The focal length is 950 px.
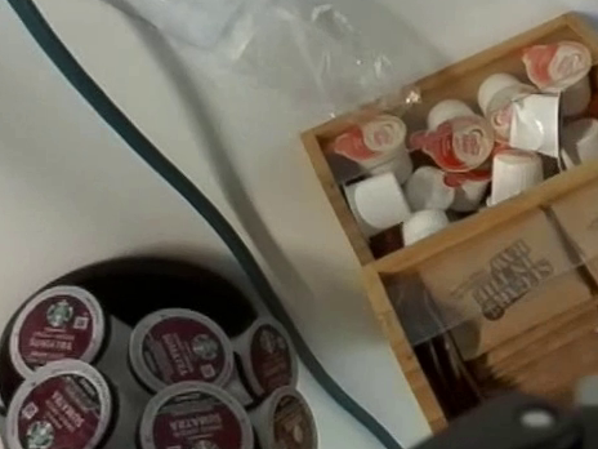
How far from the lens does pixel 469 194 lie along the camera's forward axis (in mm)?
515

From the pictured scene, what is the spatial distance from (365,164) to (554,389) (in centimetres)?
16.0

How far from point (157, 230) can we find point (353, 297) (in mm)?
125

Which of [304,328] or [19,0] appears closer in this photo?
[19,0]

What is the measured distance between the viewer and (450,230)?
0.415 meters

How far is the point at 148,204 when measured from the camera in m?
0.530

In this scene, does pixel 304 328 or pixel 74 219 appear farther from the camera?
pixel 304 328

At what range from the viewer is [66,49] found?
449mm

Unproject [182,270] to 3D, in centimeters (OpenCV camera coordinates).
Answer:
(-6.1, 2.6, 54.4)

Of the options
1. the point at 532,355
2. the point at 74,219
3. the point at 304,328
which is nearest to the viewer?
the point at 532,355

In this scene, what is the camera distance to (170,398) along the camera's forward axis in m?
0.435

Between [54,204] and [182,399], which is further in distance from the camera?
[54,204]

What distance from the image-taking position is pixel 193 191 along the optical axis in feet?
1.695

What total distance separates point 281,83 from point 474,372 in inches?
7.51

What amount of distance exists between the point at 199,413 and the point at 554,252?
172 mm

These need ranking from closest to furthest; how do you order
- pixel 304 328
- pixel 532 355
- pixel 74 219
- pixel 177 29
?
pixel 532 355 < pixel 177 29 < pixel 74 219 < pixel 304 328

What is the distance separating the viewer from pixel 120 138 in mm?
509

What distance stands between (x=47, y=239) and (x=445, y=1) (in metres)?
0.241

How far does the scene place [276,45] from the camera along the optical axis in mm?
492

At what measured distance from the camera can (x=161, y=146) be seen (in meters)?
0.516

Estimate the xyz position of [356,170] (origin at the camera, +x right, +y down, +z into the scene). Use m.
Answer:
(0.031, -0.028, 0.507)

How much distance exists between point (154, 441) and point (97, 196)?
15.3cm

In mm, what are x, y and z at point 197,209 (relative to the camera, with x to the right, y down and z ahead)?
(-51, -7, 524)
